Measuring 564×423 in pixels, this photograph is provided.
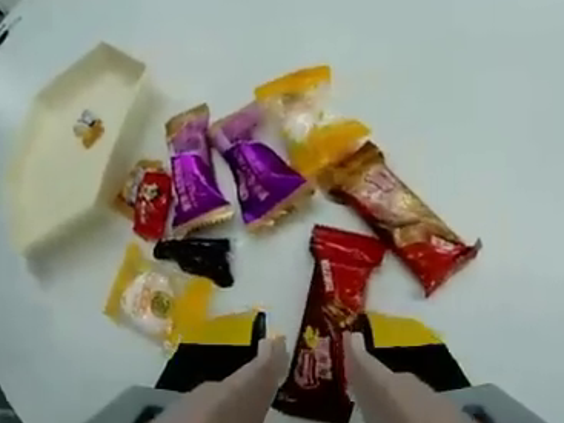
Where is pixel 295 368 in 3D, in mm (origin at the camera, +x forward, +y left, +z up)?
(134, -5, -70)

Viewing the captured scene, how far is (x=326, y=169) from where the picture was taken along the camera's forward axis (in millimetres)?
168

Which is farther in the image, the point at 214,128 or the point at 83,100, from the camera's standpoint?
the point at 83,100

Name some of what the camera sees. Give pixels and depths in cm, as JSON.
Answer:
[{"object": "dark red snack bar", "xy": [329, 319], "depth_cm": 13.8}, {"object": "tray", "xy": [63, 173], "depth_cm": 24.9}, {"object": "white table", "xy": [547, 43], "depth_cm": 16.1}, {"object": "red-brown bar", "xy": [401, 219], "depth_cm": 14.6}]

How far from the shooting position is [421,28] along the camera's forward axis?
0.646 feet

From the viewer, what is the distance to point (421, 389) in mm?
64

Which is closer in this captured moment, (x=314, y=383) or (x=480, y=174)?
(x=314, y=383)

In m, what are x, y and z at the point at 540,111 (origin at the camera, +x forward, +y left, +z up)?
(0.150, -0.162, 0.059)

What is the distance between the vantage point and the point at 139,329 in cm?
18.1

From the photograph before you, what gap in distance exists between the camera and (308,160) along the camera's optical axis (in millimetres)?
169

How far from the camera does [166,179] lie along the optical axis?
0.193 metres

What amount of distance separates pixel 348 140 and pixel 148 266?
5.17 inches

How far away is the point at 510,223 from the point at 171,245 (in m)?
0.186

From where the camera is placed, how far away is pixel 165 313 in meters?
0.161

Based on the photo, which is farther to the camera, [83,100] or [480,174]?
[83,100]

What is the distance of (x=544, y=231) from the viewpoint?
5.17 inches

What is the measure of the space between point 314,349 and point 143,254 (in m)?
0.118

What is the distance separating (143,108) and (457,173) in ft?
0.724
